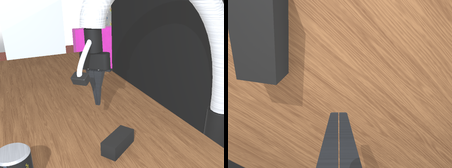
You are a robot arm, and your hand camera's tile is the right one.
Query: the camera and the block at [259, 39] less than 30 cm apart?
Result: Yes.
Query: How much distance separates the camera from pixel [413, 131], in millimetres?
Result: It's 248 mm away.
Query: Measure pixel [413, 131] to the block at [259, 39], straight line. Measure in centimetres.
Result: Estimated: 26.4 cm.
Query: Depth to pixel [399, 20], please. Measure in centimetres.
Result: Pixel [399, 20] sits about 17.6 cm away.
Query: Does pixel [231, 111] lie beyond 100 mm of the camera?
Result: Yes.
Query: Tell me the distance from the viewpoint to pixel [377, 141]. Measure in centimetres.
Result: Pixel [377, 141] sits about 26.0 cm away.
